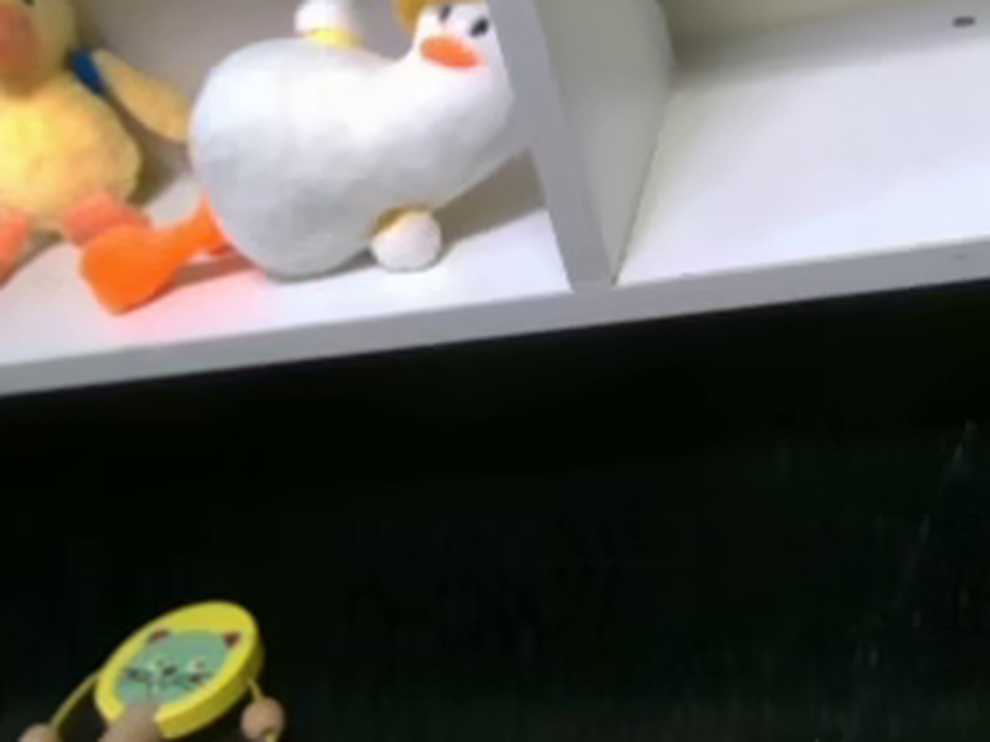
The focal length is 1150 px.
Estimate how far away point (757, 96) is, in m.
0.35
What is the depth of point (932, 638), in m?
0.27
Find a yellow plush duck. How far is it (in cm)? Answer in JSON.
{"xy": [61, 155], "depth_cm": 39.5}
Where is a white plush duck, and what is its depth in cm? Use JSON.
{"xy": [348, 138], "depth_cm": 30.8}
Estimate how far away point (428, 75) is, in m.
0.30
